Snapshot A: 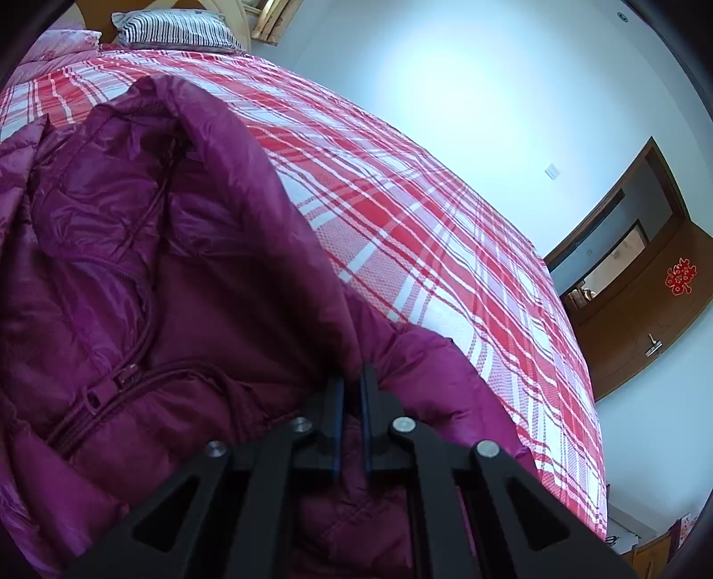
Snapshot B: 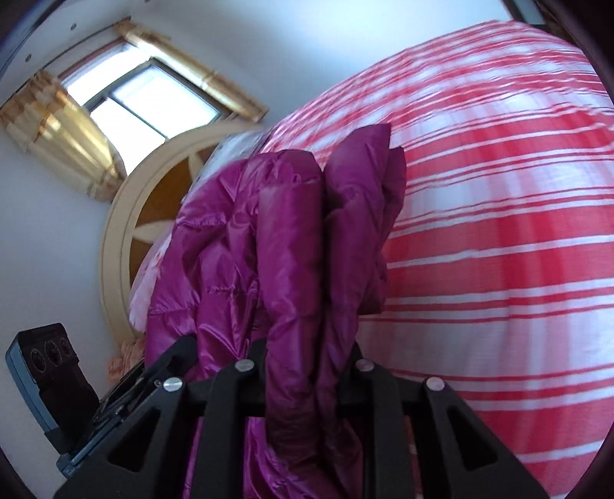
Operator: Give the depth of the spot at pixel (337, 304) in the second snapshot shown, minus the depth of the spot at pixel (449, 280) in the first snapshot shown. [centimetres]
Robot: -16.0 cm.
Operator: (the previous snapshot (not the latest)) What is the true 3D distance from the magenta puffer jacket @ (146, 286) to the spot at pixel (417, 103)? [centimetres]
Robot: 189.5 cm.
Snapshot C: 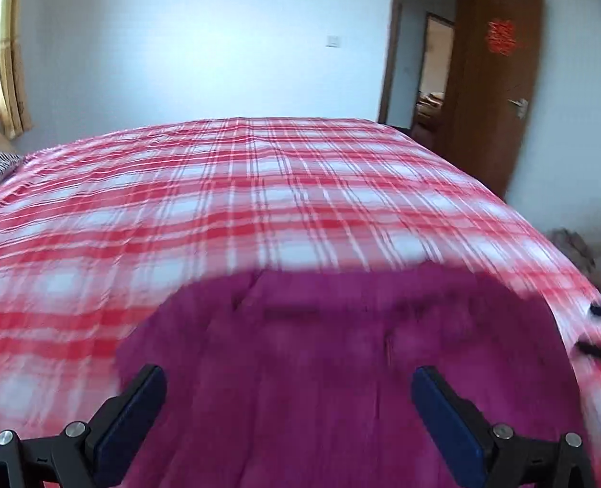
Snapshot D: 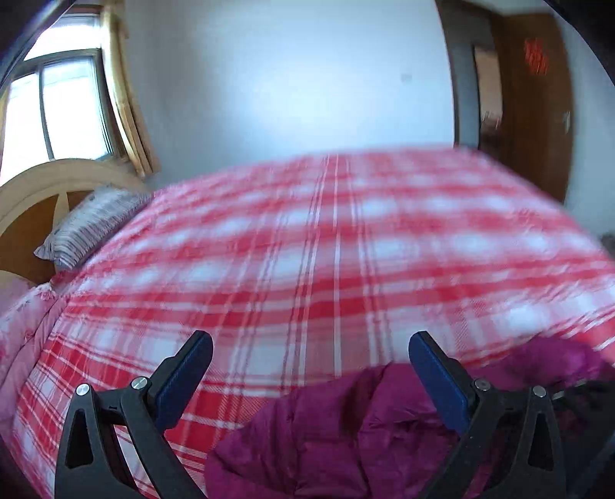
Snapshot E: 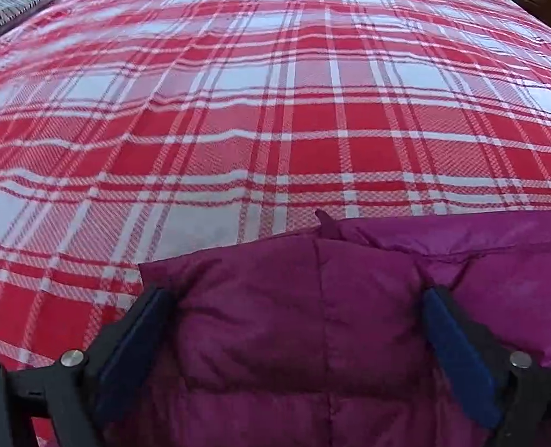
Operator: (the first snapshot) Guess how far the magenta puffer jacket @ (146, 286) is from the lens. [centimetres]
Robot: 8.8 cm.
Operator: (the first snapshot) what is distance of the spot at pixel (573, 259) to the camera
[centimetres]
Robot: 242.0 cm.
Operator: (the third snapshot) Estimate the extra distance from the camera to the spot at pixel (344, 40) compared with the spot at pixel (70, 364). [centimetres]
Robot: 142.4 cm.
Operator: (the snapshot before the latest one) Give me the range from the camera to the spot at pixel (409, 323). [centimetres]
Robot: 23.9 cm.
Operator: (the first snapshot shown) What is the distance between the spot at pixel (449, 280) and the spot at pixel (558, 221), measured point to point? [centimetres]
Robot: 185.5 cm.
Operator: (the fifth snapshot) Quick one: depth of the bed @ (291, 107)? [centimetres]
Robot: 22.3 cm.
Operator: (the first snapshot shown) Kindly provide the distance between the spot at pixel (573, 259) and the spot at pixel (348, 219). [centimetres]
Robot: 349.8 cm.
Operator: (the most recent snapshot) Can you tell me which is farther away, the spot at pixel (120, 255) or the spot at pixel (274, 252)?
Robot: The spot at pixel (120, 255).
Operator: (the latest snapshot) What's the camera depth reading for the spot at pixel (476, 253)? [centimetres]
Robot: 12.9 cm.
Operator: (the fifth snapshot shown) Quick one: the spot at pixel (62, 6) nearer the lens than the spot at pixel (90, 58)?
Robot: No.
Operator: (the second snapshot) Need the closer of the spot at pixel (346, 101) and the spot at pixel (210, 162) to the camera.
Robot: The spot at pixel (346, 101).
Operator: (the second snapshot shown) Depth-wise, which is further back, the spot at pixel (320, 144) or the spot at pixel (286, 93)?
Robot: The spot at pixel (286, 93).
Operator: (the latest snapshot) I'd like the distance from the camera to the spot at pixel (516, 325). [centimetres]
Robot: 10.5 cm.
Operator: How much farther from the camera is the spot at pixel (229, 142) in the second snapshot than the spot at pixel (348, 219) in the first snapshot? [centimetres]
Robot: 102.6 cm.
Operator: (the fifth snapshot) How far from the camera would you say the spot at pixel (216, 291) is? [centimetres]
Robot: 12.3 cm.
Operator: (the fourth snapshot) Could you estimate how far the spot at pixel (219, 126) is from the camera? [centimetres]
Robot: 152.2 cm.
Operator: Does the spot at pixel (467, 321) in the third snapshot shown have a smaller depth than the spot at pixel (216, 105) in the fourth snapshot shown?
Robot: Yes.
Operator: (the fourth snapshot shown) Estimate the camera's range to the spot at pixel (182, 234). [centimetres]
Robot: 52.8 cm.
